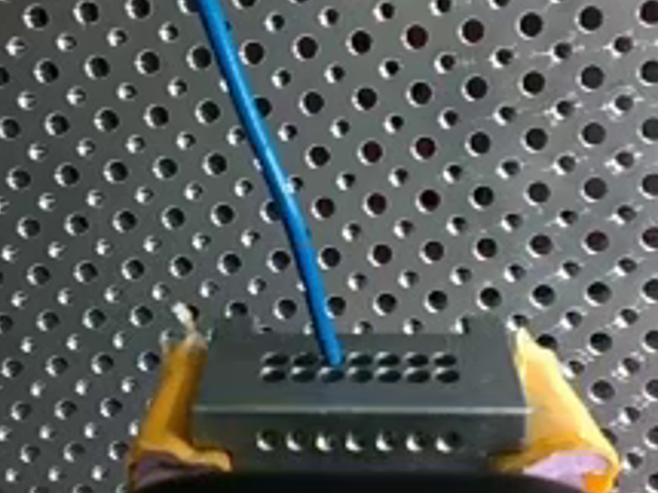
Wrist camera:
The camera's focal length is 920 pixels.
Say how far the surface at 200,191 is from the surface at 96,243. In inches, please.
1.9 inches
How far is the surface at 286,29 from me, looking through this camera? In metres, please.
It's about 0.333 metres away.
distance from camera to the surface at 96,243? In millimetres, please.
That's 369 millimetres.
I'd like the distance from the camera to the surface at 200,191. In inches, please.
That's 14.2 inches.
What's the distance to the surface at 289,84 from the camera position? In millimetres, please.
Around 339 millimetres.
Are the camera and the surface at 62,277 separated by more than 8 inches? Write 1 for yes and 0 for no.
1
